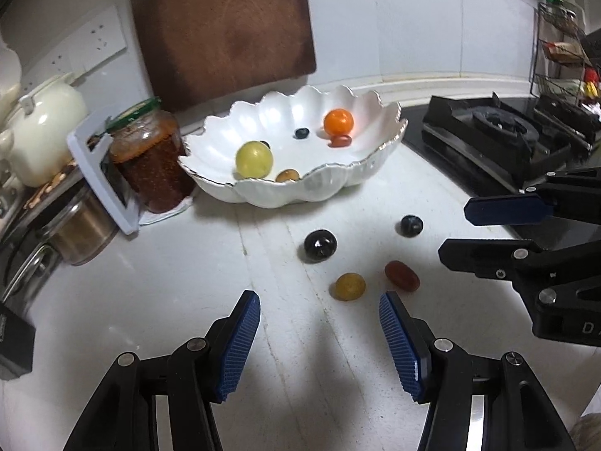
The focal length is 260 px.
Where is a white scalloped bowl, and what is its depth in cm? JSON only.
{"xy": [325, 168], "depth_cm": 19.6}
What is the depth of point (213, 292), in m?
0.214
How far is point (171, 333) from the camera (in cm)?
18.7
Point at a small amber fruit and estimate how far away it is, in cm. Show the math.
Position in the image: (350, 286)
Edges: (334, 287), (365, 287)
Apparent size = 365 - 334 = 31 px
True size ≈ 2.3 cm
Depth = focal length × true size / apparent size = 260 × 2.3 / 31 = 19.3 cm
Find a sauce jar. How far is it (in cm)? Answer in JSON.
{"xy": [145, 149], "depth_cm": 23.5}
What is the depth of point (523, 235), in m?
0.207
